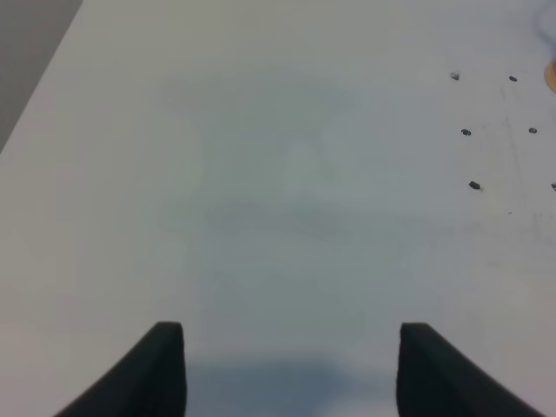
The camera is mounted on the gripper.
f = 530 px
> Need depth of the table @ column 287, row 174 from the camera. I need it in mm.
383
> Roughly how far is the spot at pixel column 351, row 391 from the table @ column 287, row 174 in the actual scene (mm)?
161
> The spot at pixel column 254, row 351 is how far from the camera (mm)?
298
> Give the depth of the spot at pixel column 15, row 49 relative to the camera. I need it in mm.
456
> What distance is the spot at pixel column 16, row 398 from the camera at (mm)?
277
> How far back from the lens is the spot at pixel column 385, row 160 (mm)?
395
